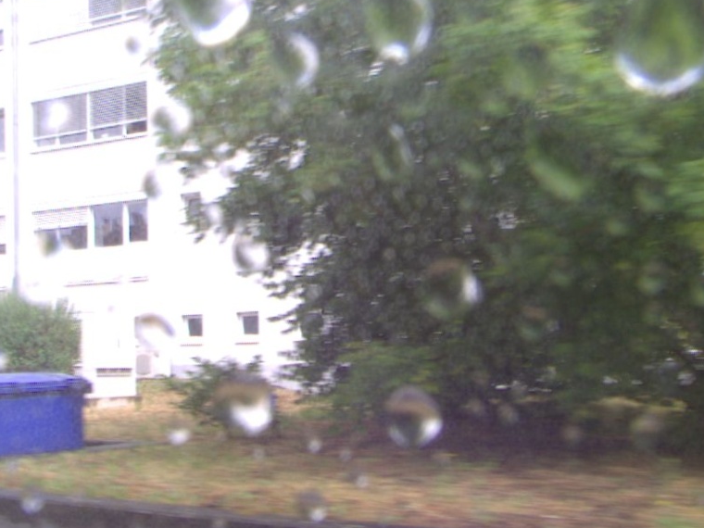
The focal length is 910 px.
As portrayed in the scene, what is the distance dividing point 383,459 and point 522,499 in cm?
189

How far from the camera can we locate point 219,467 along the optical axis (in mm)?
6222

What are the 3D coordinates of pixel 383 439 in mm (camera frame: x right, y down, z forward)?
(268, 1498, 7981)

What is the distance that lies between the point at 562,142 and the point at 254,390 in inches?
152

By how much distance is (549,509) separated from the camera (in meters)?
4.44

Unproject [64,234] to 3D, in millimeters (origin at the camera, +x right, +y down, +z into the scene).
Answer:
(-8926, -849, 28085)

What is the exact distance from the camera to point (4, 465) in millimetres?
6458

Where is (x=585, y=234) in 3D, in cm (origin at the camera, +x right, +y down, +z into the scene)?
(134, -15, 532)

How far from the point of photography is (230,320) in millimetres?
23177

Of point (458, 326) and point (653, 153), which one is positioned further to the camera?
point (458, 326)

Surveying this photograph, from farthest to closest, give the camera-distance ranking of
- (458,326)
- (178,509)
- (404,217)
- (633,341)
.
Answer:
(404,217) > (458,326) > (633,341) > (178,509)

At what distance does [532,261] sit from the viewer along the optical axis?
5.41 m

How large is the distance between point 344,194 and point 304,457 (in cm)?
197

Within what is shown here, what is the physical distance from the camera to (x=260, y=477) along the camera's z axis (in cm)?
564

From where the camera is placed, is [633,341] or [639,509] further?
[633,341]

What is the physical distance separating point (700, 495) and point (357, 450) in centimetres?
287

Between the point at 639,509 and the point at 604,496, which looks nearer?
the point at 639,509

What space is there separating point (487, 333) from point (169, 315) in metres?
17.9

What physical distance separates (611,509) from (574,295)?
210 cm

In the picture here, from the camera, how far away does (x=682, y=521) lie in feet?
13.6

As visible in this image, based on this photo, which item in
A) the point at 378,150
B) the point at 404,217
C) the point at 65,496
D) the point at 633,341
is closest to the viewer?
the point at 65,496

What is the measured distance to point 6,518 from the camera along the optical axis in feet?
15.9

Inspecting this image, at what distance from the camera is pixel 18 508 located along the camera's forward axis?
4.78 meters
